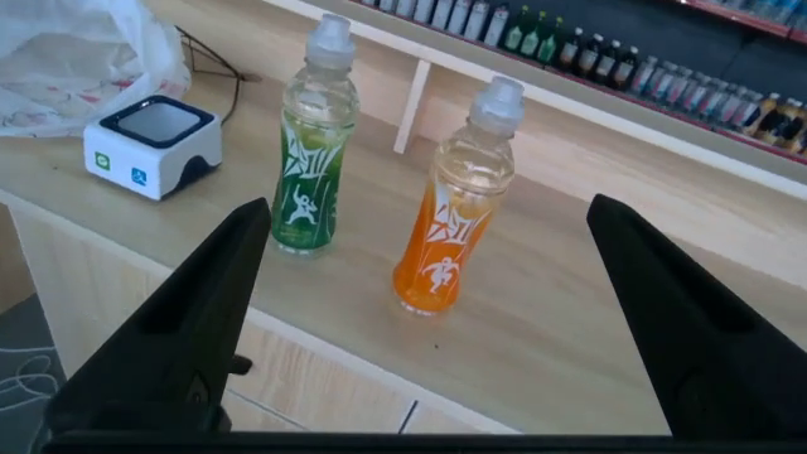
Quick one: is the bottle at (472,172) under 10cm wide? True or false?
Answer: true
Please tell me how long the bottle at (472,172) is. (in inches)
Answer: 8.9in.
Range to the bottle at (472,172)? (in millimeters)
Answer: Its depth is about 317mm.
